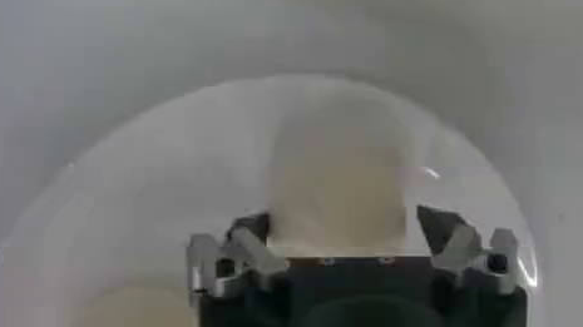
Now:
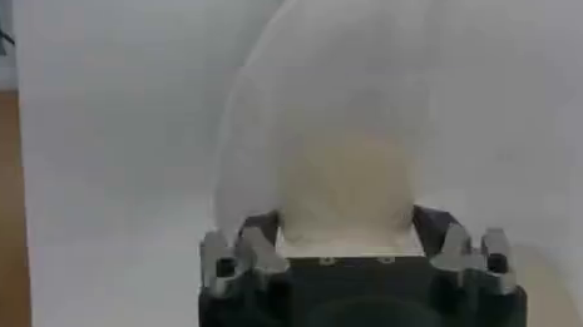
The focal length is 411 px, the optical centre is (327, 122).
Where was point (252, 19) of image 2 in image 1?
[66, 141]
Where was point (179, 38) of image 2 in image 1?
out of view
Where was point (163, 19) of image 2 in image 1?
out of view
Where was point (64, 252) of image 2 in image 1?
out of view
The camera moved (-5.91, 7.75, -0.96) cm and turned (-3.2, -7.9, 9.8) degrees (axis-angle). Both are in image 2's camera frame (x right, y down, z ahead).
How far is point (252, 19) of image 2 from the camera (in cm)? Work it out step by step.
In image 1: (66, 141)
Lens distortion: small
Without the rotation = (66, 141) rotated by (3.2, 7.9, -9.8) degrees = (145, 154)
Shift in y = 154 − 19 = 135 px
Pixels from centre = 154 − 122 = 32 px
Depth = (focal length × move down − pixels from centre × move ahead) ÷ shift = (411 × 7.75 − 32 × (-0.96)) ÷ 135 = (3185.25 − (-30.72)) ÷ 135 = 3215.97 ÷ 135 = 23.8 cm
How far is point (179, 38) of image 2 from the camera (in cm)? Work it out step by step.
In image 1: out of view, so can't triangulate
Depth ≈ 23.3 cm
